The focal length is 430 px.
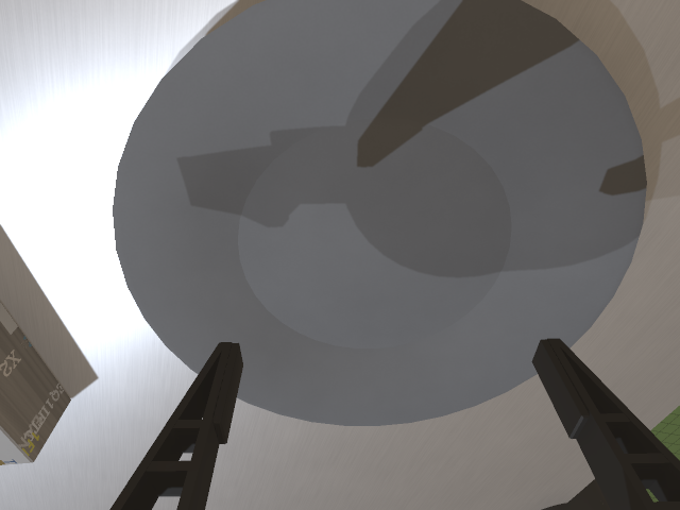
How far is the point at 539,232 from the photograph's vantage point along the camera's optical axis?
0.192m

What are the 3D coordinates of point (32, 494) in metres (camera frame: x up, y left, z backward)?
(-0.184, 0.236, -0.327)

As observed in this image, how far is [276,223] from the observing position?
7.56 inches

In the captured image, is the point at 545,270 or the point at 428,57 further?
the point at 545,270

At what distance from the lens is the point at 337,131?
16.9 cm

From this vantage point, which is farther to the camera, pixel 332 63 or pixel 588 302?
pixel 588 302

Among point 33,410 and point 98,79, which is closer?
point 98,79

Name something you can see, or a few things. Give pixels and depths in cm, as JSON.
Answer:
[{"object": "plate", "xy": [379, 202], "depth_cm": 18.7}]

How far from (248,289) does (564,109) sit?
156mm

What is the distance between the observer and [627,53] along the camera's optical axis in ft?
0.520

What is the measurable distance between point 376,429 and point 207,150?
215 mm

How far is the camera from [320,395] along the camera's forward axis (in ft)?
0.798

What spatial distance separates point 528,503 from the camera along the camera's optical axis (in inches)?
13.66

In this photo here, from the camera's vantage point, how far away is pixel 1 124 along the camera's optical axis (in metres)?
0.169

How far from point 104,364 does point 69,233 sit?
3.54 inches

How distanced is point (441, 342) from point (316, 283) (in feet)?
0.258

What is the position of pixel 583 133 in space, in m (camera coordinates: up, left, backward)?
(0.045, -0.091, -0.159)

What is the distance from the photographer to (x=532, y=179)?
177 mm
